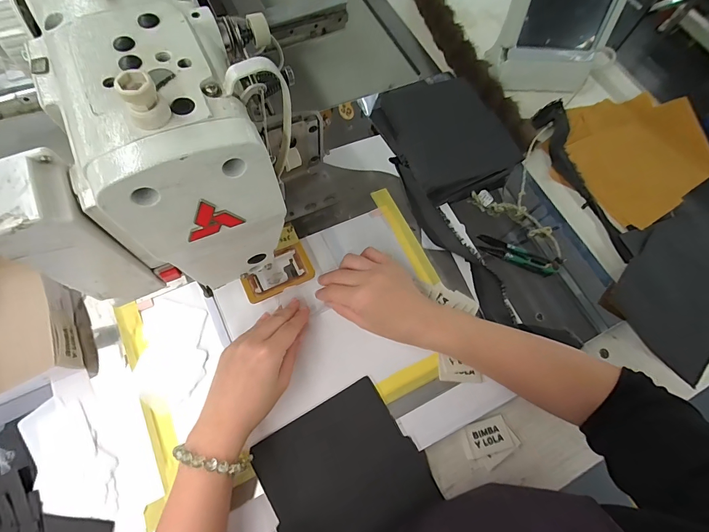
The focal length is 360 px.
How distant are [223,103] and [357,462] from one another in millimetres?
353

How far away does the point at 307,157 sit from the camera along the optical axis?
0.444m

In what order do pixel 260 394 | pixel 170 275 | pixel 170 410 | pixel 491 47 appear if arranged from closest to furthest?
pixel 170 275 < pixel 260 394 < pixel 170 410 < pixel 491 47

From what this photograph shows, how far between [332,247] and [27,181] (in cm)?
30.5

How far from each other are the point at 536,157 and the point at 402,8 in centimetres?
41.0

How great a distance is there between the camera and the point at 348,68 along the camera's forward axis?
57.5cm

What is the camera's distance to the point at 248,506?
34.4 cm

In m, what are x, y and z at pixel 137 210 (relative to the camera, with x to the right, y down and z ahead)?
(-0.123, -0.031, 0.202)

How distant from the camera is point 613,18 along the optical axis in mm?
513

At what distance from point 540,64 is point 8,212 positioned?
0.753 metres

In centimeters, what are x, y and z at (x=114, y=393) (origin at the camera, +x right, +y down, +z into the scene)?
(-25.0, 13.3, 37.3)

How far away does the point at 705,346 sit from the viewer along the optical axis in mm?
469

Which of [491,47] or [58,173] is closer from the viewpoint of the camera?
[58,173]

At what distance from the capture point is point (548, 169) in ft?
1.795

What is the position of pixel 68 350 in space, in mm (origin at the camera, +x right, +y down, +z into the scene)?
(-290, 86, 363)

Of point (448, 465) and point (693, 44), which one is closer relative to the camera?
point (448, 465)

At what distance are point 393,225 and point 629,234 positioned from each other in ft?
1.091

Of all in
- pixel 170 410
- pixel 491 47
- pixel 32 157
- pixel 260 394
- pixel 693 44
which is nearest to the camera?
pixel 32 157

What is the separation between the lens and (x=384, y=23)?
2.082 ft

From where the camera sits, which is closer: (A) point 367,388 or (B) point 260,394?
(B) point 260,394

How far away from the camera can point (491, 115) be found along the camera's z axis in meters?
0.510

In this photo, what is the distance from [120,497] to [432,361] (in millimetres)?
339

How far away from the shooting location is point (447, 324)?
1.180ft
